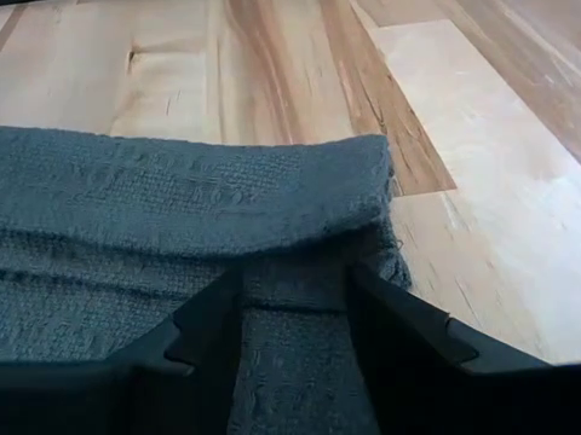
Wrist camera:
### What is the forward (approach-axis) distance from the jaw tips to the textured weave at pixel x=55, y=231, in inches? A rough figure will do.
1 in along the approach axis.

